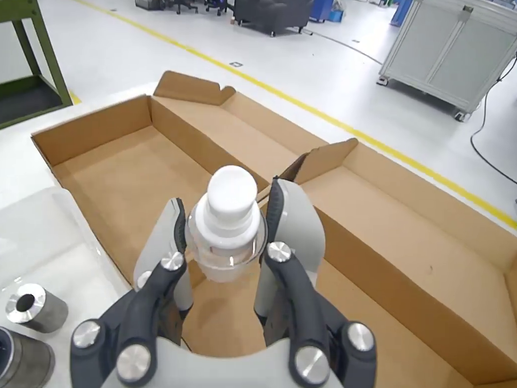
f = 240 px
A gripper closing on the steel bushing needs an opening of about 40 mm.
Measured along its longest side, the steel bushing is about 60 mm.
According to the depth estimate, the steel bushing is 222 mm from the camera.
